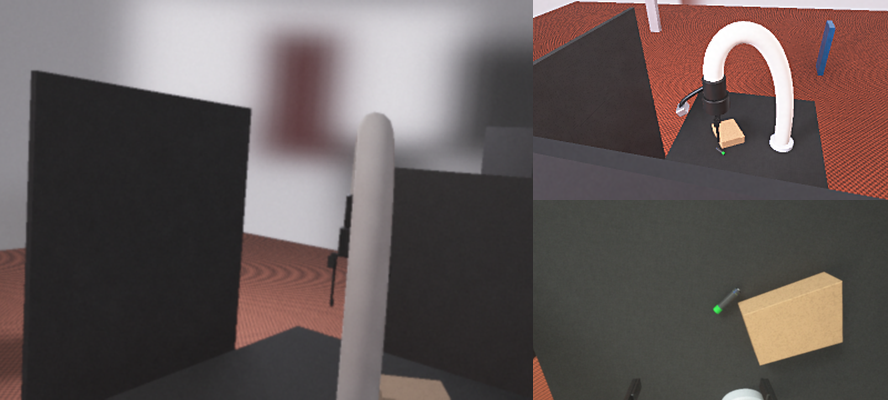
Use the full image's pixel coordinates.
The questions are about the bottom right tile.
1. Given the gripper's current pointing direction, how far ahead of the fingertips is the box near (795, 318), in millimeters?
108
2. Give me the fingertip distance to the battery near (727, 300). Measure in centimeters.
13.8
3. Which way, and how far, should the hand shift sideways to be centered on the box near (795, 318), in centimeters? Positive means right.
12.3
